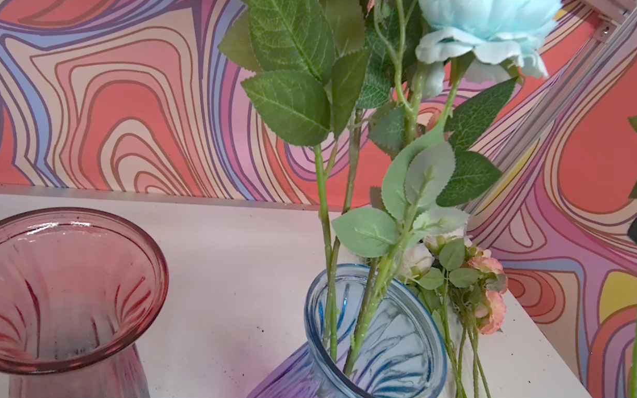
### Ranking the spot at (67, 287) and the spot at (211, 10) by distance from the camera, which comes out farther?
spot at (211, 10)

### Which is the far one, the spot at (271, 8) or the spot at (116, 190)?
spot at (116, 190)

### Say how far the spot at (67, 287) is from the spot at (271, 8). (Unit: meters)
0.195

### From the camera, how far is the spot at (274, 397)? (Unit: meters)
0.271

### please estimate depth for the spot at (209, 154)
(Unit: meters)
0.564

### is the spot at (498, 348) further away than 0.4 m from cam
yes

